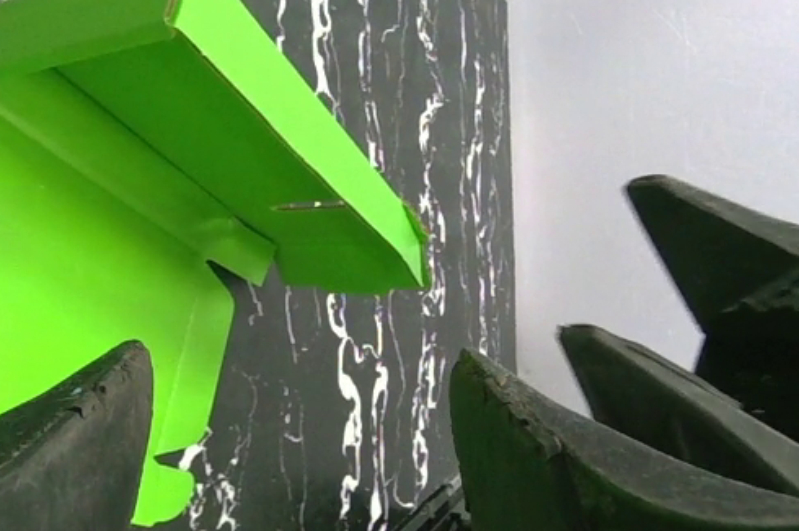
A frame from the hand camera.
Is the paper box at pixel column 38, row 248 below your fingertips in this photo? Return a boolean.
False
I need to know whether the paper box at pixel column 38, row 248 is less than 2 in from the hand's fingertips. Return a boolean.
False
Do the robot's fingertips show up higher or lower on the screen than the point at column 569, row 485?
Higher
